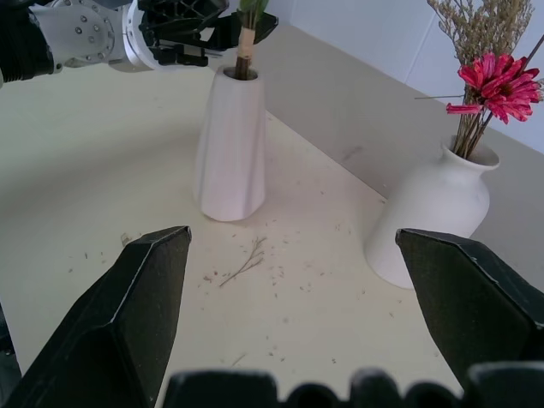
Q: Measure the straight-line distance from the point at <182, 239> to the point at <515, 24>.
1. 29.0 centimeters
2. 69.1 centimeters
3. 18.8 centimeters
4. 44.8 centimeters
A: 1. 29.0 centimeters
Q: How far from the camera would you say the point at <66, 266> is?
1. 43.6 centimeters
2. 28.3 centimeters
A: 2. 28.3 centimeters
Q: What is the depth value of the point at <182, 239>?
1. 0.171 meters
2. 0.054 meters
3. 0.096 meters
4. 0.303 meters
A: 3. 0.096 meters
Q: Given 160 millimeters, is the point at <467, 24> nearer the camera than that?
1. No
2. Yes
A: 1. No
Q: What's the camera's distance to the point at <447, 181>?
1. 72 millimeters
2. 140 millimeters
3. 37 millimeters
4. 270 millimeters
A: 4. 270 millimeters
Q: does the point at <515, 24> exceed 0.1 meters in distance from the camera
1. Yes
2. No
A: 1. Yes
